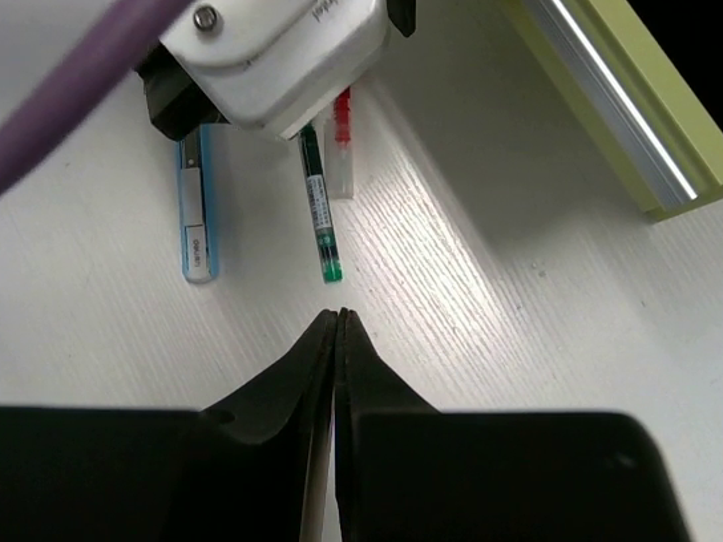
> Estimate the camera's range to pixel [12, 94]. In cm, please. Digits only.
29.8
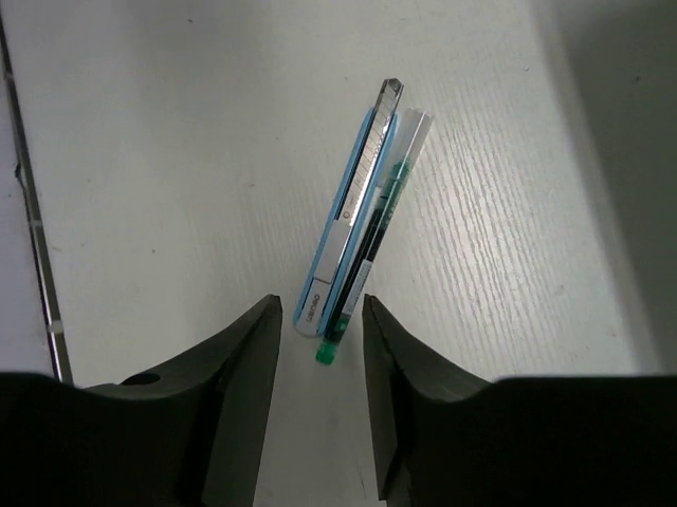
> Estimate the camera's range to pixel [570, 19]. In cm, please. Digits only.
21.0
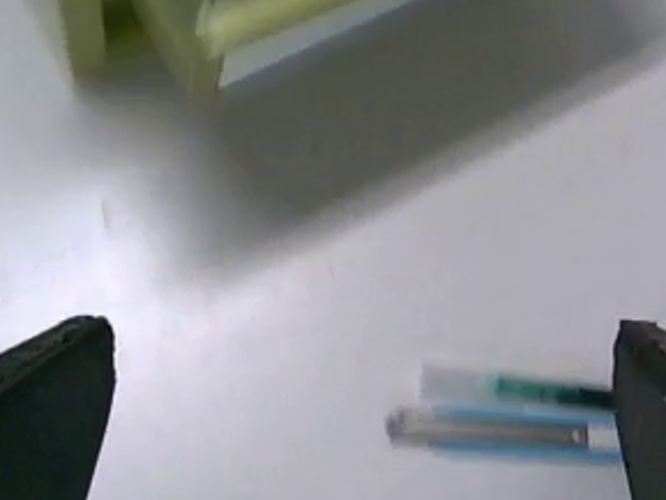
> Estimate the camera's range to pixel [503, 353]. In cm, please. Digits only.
37.3
